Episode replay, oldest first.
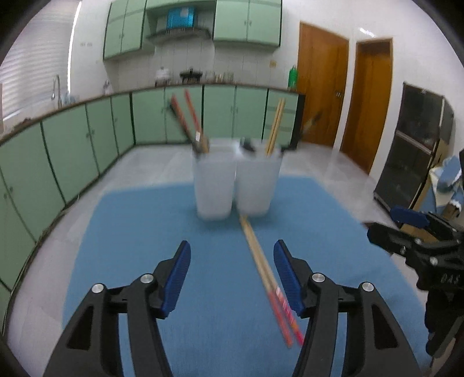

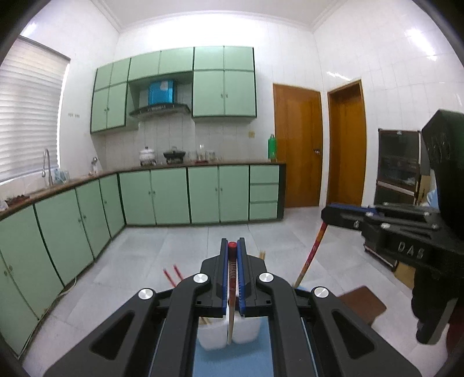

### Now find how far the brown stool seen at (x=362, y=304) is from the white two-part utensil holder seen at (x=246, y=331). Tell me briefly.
roughly 0.72 m

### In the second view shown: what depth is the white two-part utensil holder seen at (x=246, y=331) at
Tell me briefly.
Roughly 0.29 m from the viewpoint.

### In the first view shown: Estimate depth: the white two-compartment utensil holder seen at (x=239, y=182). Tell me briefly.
Maybe 0.28 m.

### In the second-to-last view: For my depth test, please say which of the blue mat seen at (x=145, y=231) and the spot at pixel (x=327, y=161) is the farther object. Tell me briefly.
The spot at pixel (x=327, y=161), I'd say.

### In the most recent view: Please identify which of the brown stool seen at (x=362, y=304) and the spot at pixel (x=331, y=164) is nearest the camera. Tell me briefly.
That would be the brown stool seen at (x=362, y=304).

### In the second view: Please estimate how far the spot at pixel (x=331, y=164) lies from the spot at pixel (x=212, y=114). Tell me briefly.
It's about 1.96 m.

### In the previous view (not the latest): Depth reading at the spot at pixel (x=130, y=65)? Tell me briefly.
The spot at pixel (x=130, y=65) sits about 1.77 m away.

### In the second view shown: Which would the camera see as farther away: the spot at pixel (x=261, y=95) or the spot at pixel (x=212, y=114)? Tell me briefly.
The spot at pixel (x=261, y=95) is farther.

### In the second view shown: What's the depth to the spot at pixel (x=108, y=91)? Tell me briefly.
Depth: 1.65 m.

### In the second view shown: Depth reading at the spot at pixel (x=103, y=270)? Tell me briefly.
I'd estimate 1.17 m.

